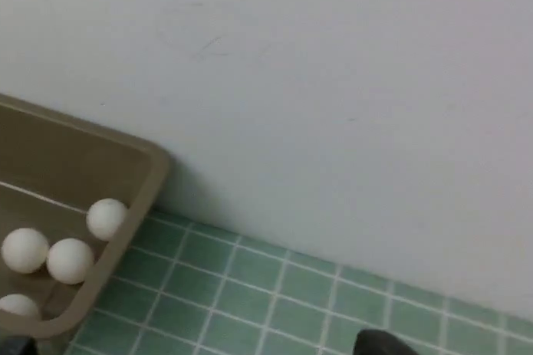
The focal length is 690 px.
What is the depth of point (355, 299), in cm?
62.1
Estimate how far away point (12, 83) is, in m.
0.640
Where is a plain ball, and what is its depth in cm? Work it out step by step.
Position in the image: (25, 242)
Opposite edges: (9, 234), (41, 266)
Span in pixels = sqrt((41 - 9)^2 + (266 - 234)^2) = 45 px
Real span ≈ 3.9 cm
Depth = focal length * real span / span in pixels = 690 * 3.9 / 45 = 59.8 cm
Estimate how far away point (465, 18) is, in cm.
45.6
